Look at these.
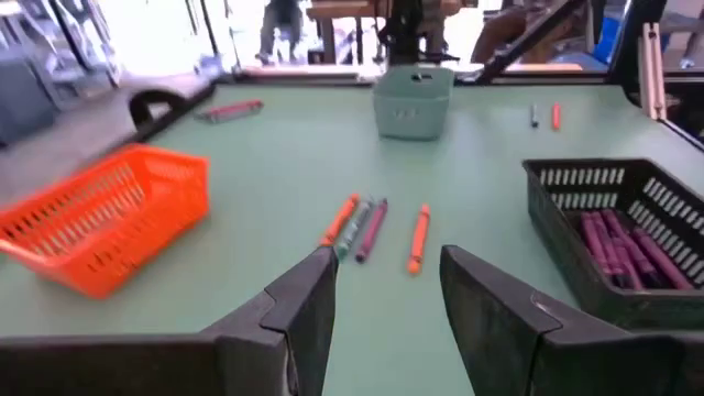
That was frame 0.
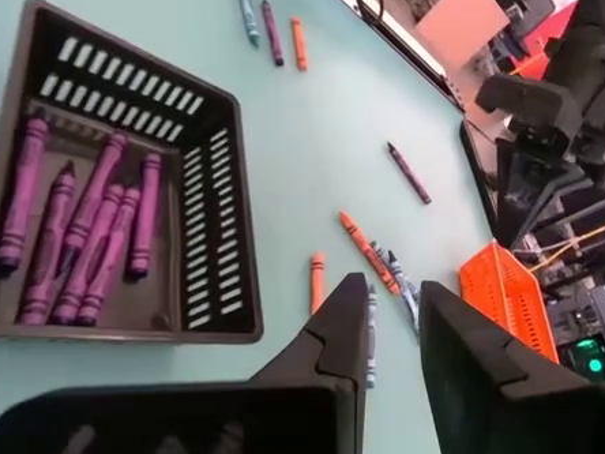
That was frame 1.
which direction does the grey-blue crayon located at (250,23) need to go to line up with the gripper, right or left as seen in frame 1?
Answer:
right
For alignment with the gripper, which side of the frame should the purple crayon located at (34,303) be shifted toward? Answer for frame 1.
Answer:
right
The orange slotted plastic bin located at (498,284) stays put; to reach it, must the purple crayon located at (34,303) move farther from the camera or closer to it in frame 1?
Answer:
farther
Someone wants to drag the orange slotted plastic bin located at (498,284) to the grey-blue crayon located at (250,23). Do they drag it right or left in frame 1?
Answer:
left
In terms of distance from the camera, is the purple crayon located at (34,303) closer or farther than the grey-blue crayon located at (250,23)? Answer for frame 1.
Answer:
closer
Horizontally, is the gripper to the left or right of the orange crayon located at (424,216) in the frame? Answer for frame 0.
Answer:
left
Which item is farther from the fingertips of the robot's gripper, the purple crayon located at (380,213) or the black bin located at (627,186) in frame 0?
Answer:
black bin
